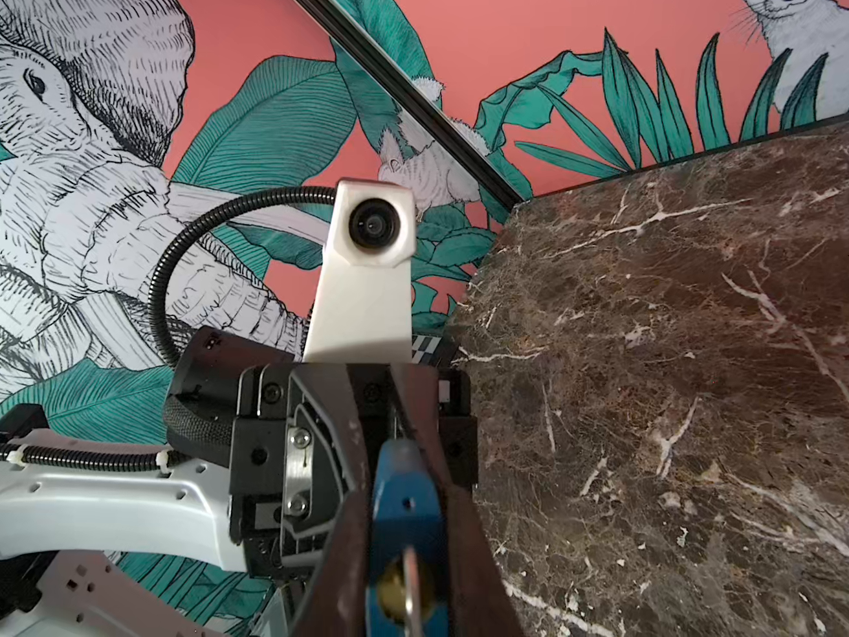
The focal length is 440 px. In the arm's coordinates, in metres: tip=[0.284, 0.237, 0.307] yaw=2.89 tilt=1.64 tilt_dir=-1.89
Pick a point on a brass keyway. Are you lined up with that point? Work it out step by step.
Brass keyway: pixel (393, 593)
Where the gripper would land, going straight down: below the image
Error right in the image ≈ 0.010 m
Error up in the image ≈ -0.025 m, ignoring height (the point only appears above the landing spot because of the viewpoint)
Image right, in the arm's axes = (cos(yaw), sin(yaw)) = (cos(2.89), sin(2.89)) = (-0.969, 0.249)
Image up, in the arm's axes = (-sin(yaw), cos(yaw)) = (-0.249, -0.969)
Move = error right · image right + error up · image up = 0.010 · (-0.969, 0.249) + (-0.025) · (-0.249, -0.969) = (-0.003, 0.027) m
Goal = tip + move = (0.284, 0.237) + (-0.003, 0.027) = (0.281, 0.264) m
Distance to move = √((-0.003)² + 0.027²) = 0.027 m
Lined up (within 0.02 m)? 0.027 ≥ 0.02, so no
